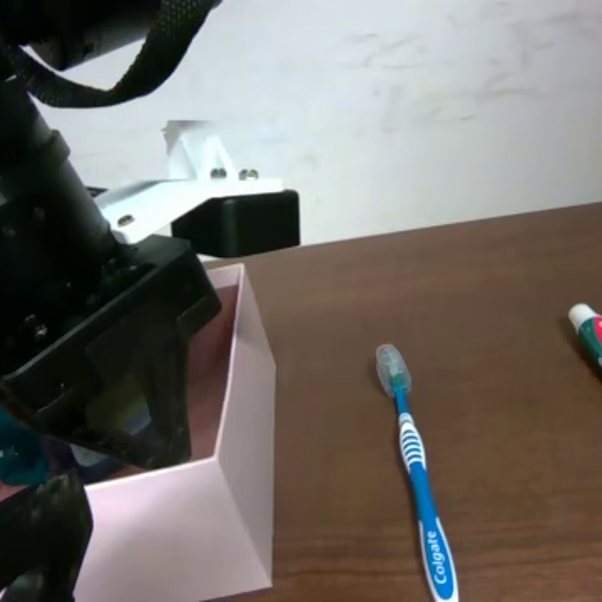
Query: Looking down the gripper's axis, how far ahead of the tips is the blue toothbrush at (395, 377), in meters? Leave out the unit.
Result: 0.239
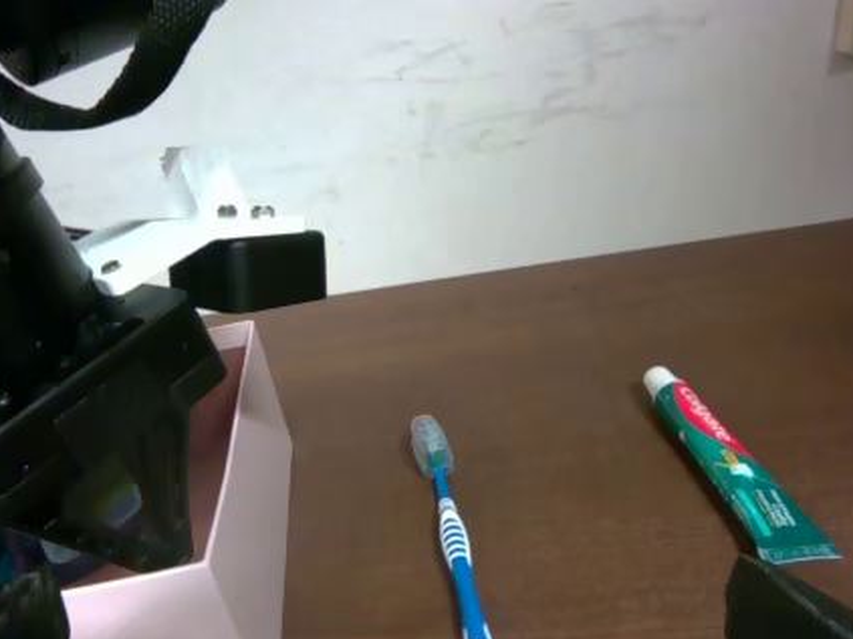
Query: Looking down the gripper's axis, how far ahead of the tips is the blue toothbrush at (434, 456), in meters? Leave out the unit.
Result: 0.239
